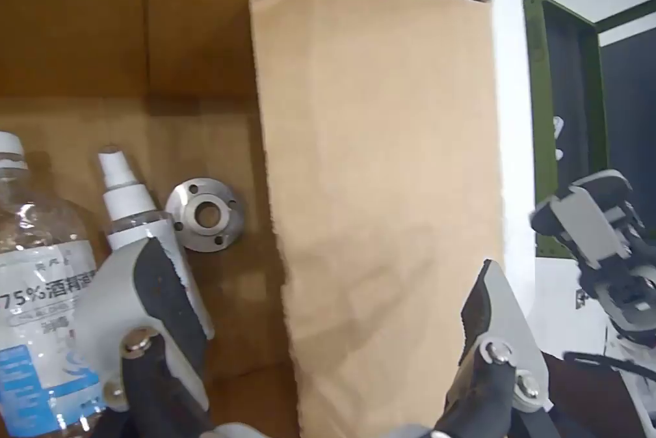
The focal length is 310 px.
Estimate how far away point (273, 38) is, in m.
0.143
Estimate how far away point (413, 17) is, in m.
0.150
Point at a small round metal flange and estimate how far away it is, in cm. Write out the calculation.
Pixel: (204, 215)
Endpoints: (190, 179), (222, 250)
Span in the image = sqrt((222 - 190)**2 + (250 - 179)**2) = 78 px
Actual span ~ 5.8 cm
Distance = focal length * actual span / span in the image = 310 * 5.8 / 78 = 23.1 cm
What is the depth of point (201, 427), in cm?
6.4
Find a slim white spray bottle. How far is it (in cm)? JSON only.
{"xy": [130, 194], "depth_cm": 19.1}
